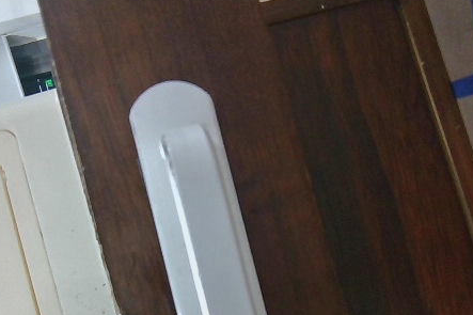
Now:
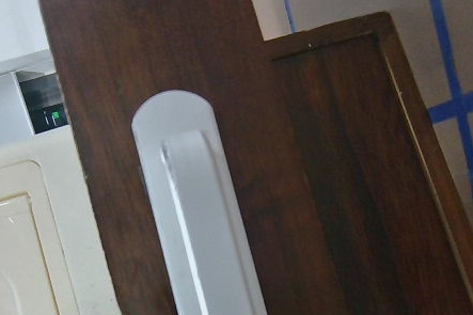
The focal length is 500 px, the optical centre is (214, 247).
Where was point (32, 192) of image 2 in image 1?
[7, 167]
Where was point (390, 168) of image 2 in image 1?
[407, 147]
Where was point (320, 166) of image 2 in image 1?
[331, 143]
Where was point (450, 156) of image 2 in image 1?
out of view
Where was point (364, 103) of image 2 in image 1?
[381, 73]
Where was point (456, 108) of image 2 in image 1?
out of view
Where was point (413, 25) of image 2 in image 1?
out of view
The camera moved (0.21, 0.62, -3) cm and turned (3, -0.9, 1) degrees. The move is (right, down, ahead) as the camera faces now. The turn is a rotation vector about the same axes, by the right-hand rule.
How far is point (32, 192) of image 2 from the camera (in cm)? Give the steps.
Same point in image 1: (7, 167)
Lens distortion: small
With the camera's turn undone = (7, 167) rotated by (-3, 0.9, -1) degrees = (16, 198)
Shift in x = 16 - 32 = -16 px
Pixels from centre = 16 - 214 = -198 px
Depth = (focal length * move right - pixels from centre * move ahead) / shift = (500 * 0.21 - (-198) * (-3)) / (-16) = (105 - 594) / (-16) = -489 / (-16) = 30.6 cm
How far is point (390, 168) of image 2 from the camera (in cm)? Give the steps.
Same point in image 1: (407, 147)
Lens distortion: small
With the camera's turn undone = (407, 147) rotated by (-3, 0.9, -1) degrees = (413, 170)
Shift in x = 413 - 390 = 23 px
Pixels from centre = 413 - 214 = 199 px
Depth = (focal length * move right - pixels from centre * move ahead) / shift = (500 * 0.21 - 199 * (-3)) / 23 = (105 - (-597)) / 23 = 702 / 23 = 30.5 cm
